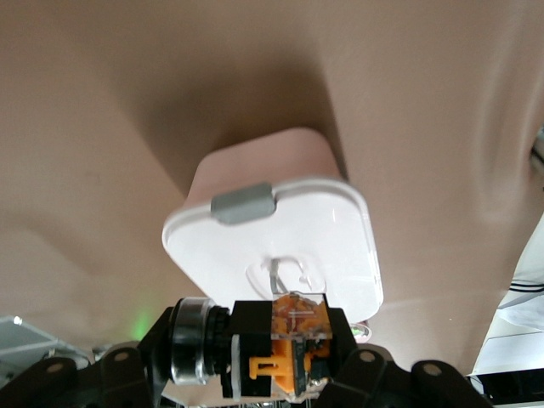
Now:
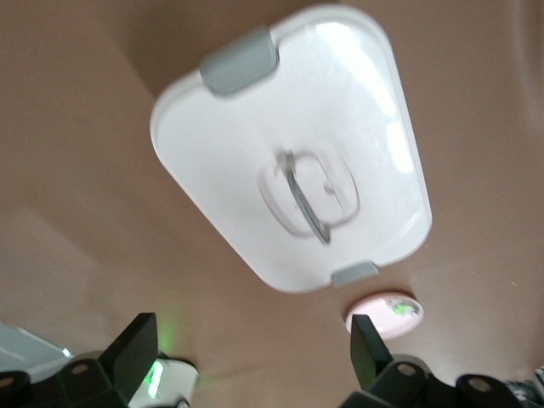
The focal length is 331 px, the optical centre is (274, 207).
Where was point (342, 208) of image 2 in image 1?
[311, 289]
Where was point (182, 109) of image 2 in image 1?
[191, 227]
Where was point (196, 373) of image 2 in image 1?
hidden
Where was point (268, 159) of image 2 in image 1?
[257, 260]
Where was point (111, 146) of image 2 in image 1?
[116, 194]
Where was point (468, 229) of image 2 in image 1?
[419, 280]
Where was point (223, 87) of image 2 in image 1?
[228, 219]
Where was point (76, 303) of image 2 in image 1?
[63, 301]
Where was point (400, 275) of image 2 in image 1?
hidden
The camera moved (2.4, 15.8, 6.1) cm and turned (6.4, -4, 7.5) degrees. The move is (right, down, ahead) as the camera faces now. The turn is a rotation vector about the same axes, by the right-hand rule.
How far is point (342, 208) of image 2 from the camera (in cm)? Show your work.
In image 1: (311, 289)
Lens distortion: small
Corrected for the turn = (311, 289) rotated by (-6.4, 4, -7.5) degrees = (350, 323)
Disparity in y = 323 − 208 = 115 px
Pixels from centre = 323 − 207 = 116 px
Depth = (focal length × move down − pixels from centre × move ahead) ÷ disparity = (331 × 15.8 − 116 × 6.1) ÷ 115 = (5229.8 − 707.6) ÷ 115 = 4522.2 ÷ 115 = 39.3 cm
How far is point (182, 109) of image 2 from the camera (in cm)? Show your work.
In image 1: (191, 227)
Lens distortion: small
Corrected for the turn = (191, 227) rotated by (-6.4, 4, -7.5) degrees = (220, 273)
Disparity in y = 273 − 109 = 164 px
Pixels from centre = 273 − 207 = 66 px
Depth = (focal length × move down − pixels from centre × move ahead) ÷ disparity = (331 × 15.8 − 66 × 6.1) ÷ 164 = (5229.8 − 402.6) ÷ 164 = 4827.2 ÷ 164 = 29.4 cm
